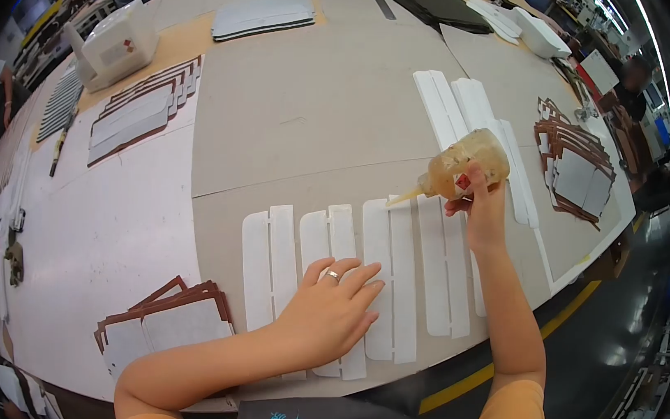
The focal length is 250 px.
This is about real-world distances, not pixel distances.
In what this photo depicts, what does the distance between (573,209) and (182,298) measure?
746mm

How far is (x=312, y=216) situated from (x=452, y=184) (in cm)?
17.9

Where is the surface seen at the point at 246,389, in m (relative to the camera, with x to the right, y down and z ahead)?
(-0.117, 0.229, 0.251)

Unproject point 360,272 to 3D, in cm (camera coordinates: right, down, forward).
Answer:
(2.5, 6.4, 25.1)

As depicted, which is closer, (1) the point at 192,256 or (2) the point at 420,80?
(1) the point at 192,256

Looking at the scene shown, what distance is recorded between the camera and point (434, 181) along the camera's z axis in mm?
280

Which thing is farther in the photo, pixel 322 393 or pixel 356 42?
pixel 356 42

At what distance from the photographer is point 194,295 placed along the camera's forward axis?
27.8cm

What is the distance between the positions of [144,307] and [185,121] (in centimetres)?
30.8

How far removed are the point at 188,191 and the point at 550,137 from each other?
72.0cm

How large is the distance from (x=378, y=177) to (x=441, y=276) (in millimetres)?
167

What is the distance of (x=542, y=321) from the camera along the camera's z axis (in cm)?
108.7

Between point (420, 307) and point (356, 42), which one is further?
point (356, 42)

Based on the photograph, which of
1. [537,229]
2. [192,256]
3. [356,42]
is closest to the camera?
[192,256]

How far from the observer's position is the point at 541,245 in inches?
13.87

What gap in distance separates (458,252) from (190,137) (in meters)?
0.46

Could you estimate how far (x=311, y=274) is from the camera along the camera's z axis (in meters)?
0.24

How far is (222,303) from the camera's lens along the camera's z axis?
0.921 feet

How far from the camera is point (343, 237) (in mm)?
325

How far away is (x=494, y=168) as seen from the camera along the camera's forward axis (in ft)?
0.79

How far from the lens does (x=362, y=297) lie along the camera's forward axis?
0.760 feet

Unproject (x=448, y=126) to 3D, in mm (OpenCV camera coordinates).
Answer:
(196, -147, 394)

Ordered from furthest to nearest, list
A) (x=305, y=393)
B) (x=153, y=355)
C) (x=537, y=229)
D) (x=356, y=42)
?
1. (x=356, y=42)
2. (x=537, y=229)
3. (x=305, y=393)
4. (x=153, y=355)
